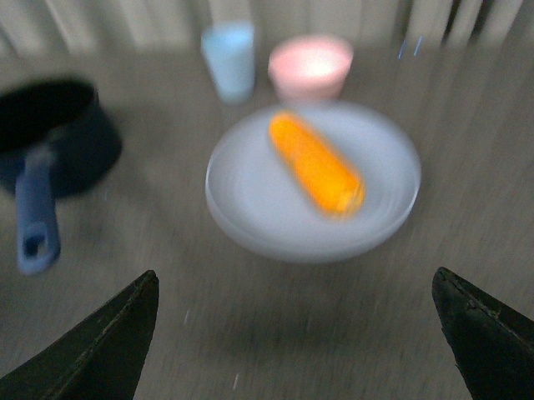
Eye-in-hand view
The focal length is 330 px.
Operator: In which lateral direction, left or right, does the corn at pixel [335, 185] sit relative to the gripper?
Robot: right
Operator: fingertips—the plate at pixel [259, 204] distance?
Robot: 262 millimeters
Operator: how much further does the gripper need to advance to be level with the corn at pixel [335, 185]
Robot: 202 millimeters
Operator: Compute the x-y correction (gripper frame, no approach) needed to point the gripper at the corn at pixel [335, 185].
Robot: right by 55 millimeters, then down by 71 millimeters
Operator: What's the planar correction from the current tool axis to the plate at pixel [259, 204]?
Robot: left by 18 millimeters, then down by 112 millimeters
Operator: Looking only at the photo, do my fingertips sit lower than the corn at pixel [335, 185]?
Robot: yes
